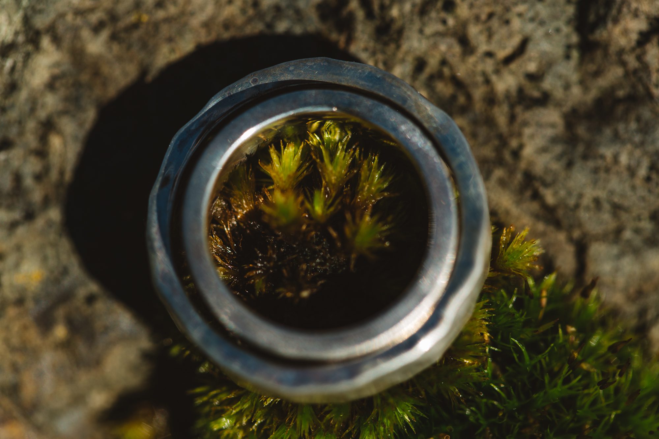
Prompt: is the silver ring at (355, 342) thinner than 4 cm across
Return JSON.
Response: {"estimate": true}

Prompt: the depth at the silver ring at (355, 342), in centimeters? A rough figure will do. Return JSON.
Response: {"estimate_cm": 4}

